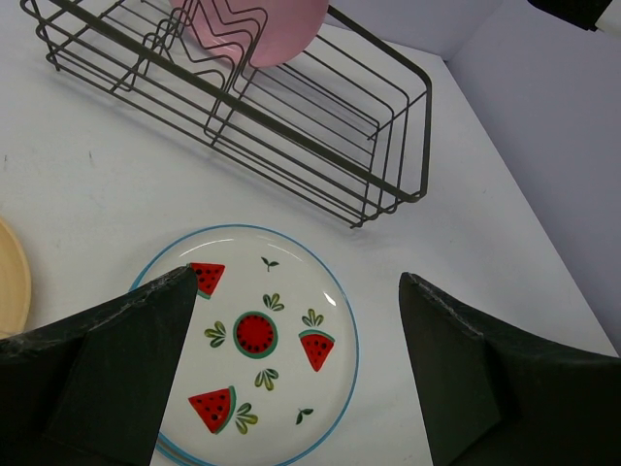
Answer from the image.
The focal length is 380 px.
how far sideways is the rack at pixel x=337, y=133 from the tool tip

Looks like 1.6 inches right.

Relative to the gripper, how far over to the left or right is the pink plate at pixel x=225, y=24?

Approximately 4.1 inches left.

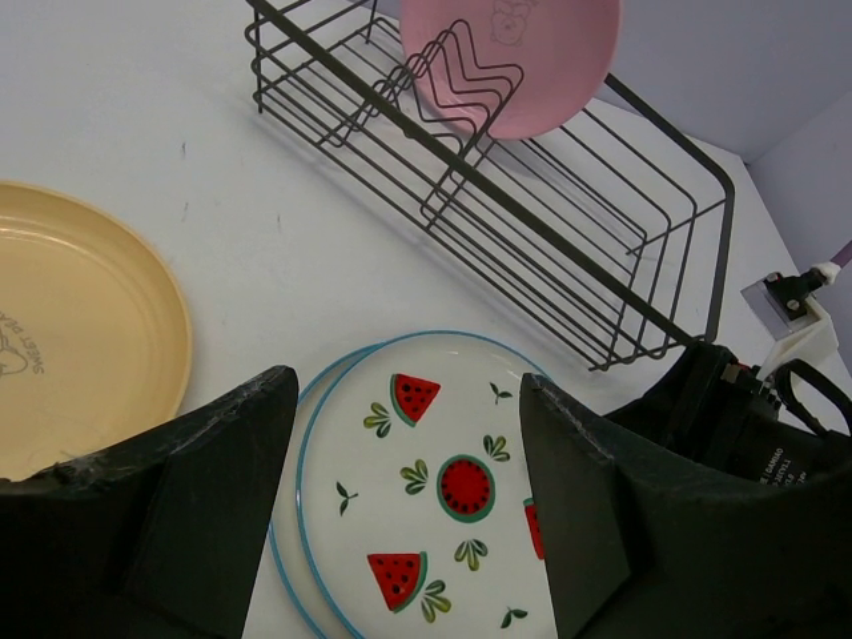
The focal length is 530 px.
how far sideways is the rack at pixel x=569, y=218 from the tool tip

Looks like 6.0 inches right.

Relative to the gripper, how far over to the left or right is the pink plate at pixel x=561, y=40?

Approximately 4.8 inches right.

